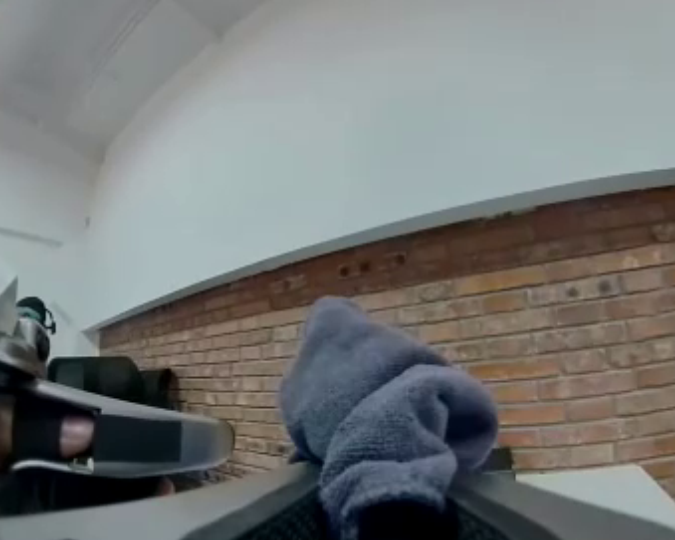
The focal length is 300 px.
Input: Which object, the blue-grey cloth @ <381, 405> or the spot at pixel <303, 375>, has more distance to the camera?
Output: the spot at pixel <303, 375>
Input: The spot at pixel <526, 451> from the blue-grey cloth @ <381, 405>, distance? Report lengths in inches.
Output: approximately 30.6 in
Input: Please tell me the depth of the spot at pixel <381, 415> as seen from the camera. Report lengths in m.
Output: approximately 0.081 m
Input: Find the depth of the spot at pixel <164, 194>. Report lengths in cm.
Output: approximately 155.5 cm
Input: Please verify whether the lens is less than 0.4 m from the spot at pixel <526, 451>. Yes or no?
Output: no
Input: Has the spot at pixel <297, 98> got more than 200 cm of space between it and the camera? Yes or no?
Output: no
